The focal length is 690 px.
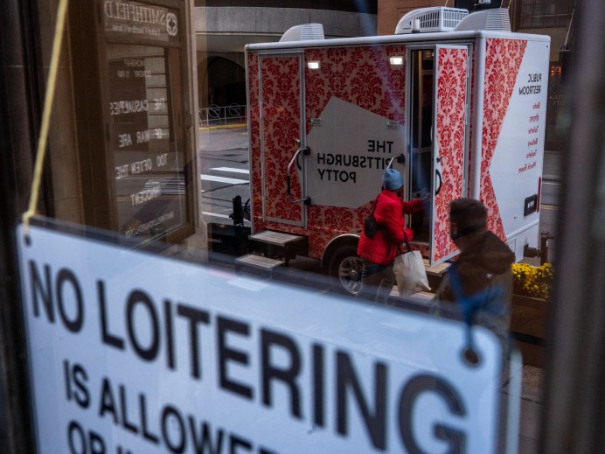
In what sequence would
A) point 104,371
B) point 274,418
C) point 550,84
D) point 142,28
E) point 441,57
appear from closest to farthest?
point 274,418, point 104,371, point 142,28, point 441,57, point 550,84

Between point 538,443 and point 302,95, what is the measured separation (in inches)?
252

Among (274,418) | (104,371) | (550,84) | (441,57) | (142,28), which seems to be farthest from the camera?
(550,84)

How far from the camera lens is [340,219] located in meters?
7.03

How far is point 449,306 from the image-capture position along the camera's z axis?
2146 mm

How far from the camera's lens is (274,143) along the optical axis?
24.7 feet

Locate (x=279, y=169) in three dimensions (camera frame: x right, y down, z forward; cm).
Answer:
(-25, -63, 758)

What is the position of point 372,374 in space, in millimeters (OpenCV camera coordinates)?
(120, 256, 1198)

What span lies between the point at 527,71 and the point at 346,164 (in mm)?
1965

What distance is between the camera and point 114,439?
1.67 meters

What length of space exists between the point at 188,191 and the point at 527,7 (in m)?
8.93

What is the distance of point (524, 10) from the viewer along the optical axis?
34.6ft

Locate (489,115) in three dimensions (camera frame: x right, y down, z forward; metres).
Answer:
(1.70, -1.02, 6.32)

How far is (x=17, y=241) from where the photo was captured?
1.80 metres

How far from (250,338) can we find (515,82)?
5826 mm

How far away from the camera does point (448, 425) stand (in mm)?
1095

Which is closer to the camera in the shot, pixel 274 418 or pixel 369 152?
pixel 274 418

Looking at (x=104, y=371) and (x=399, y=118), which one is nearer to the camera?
(x=104, y=371)

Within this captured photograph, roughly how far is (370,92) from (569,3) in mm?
4864

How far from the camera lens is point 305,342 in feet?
4.25

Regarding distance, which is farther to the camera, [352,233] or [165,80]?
[352,233]

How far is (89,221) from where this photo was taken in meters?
2.08

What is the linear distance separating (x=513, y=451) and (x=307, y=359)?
390 mm
